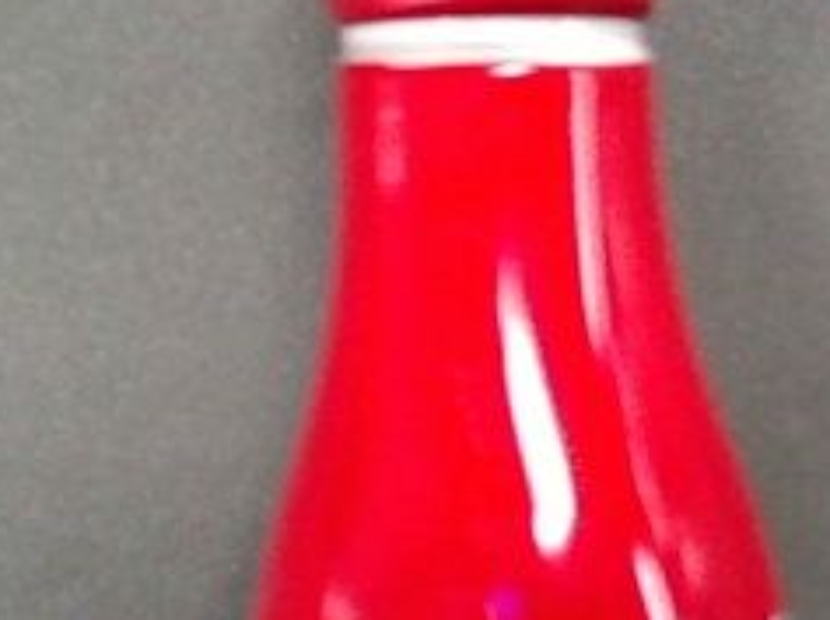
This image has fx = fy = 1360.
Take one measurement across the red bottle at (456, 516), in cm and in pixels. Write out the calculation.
Real size ≈ 4.3 cm
Edge pixels: (281, 516), (754, 516)
Size in the image = 754 - 281 = 473 px
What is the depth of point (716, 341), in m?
0.152
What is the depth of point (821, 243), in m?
0.151
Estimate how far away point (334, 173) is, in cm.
14.4
